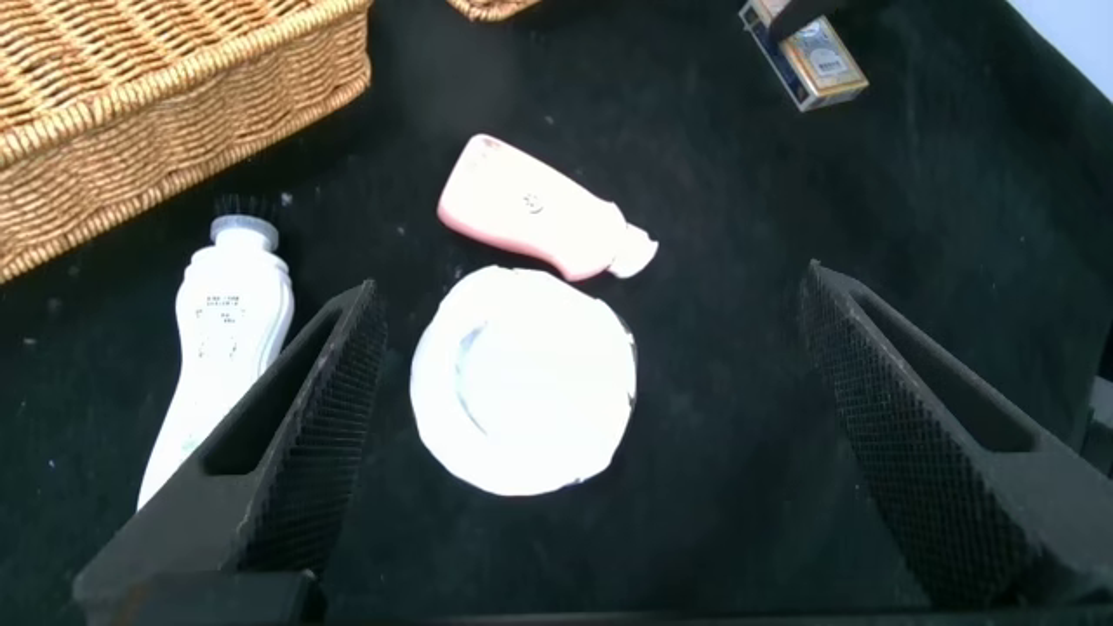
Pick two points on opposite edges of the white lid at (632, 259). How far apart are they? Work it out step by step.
Real span ≈ 2.7 cm
Edge pixels: (625, 276), (644, 231)
Apparent span = √((644 - 625)² + (276 - 231)²) = 49 px
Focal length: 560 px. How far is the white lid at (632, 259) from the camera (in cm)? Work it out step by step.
Depth = focal length · real span / apparent span = 560 · 2.7 / 49 = 30.9 cm
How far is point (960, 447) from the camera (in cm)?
7.5
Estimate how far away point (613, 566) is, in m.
0.259
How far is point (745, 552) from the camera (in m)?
0.281
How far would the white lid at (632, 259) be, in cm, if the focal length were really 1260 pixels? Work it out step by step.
Depth = focal length · real span / apparent span = 1260 · 2.7 / 49 = 69.4 cm
